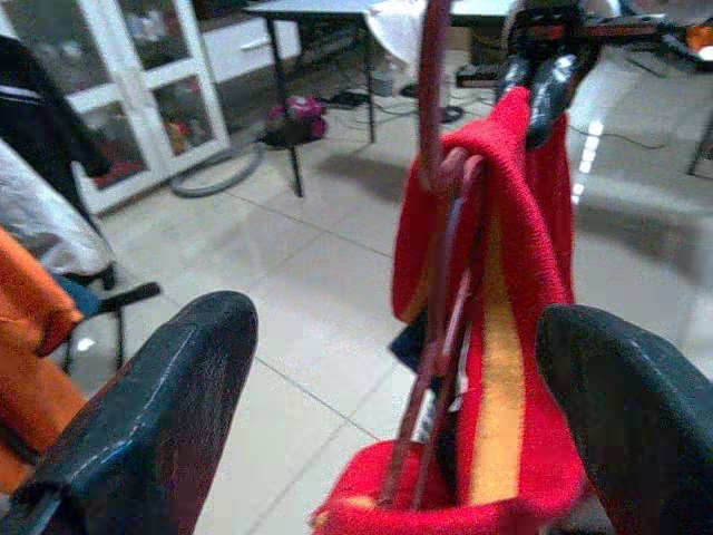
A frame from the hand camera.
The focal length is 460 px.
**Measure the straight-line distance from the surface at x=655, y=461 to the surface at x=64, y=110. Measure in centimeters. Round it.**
I'd say 118 centimeters.

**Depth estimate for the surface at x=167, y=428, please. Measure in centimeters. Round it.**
Depth: 6 centimeters.

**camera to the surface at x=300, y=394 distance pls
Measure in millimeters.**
1040 millimeters from the camera.

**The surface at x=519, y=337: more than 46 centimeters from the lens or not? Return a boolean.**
false

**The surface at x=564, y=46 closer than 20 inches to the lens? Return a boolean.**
true

